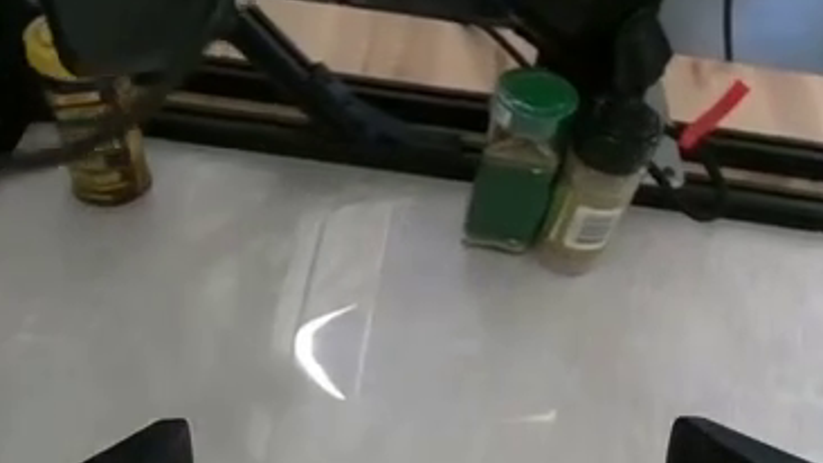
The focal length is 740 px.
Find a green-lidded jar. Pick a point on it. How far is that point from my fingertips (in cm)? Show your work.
Where the fingertips would meet: pixel (448, 462), depth ≈ 10.9 cm
Green-lidded jar: pixel (534, 100), depth ≈ 38.7 cm
Ahead = object depth − fingertip depth = 38.7 − 10.9 = 27.8 cm
Right of the fingertips ≈ 7.2 cm
Down from the fingertips ≈ -14.4 cm
Total distance = √(ahead² + right² + down²) = √(27.8² + 7.2² + (-14.4)²) = 32.1 cm
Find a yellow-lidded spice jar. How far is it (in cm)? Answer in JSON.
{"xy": [109, 171], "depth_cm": 43.4}
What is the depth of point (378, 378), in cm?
40.5
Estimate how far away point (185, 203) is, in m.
0.468
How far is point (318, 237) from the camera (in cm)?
46.0
